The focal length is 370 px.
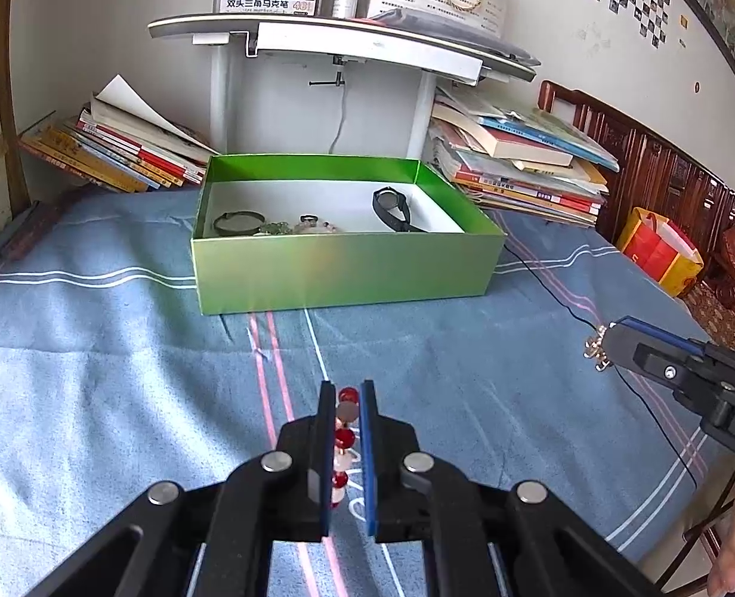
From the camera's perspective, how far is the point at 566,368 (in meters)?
0.303

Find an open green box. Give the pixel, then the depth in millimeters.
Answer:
[344, 272], 295 millimeters

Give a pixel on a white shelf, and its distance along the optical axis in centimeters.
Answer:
(344, 39), 29.2 centimeters

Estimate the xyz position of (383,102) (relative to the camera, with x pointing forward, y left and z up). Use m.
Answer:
(0.611, -0.034, 0.361)

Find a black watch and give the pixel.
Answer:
(392, 209)

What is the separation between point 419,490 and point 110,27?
0.703 m

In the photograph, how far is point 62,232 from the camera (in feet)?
1.089

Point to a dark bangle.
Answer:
(237, 222)

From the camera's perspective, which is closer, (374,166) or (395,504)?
(395,504)

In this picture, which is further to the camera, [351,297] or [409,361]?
[351,297]

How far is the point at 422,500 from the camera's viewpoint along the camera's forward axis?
0.236ft

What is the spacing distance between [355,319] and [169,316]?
0.156 meters

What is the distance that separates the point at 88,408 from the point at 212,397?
0.305 ft

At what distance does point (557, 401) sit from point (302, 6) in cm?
52.2

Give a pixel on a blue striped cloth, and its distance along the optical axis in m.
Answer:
[76,367], 0.208 m

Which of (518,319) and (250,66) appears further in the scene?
(250,66)

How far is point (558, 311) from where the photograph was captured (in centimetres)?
37.3

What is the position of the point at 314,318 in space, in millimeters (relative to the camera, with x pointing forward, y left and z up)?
(302, 44, -17)

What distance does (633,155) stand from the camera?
0.854 meters

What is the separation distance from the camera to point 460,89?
1.733 ft

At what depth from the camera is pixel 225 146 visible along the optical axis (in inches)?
20.59

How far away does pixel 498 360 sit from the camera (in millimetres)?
298
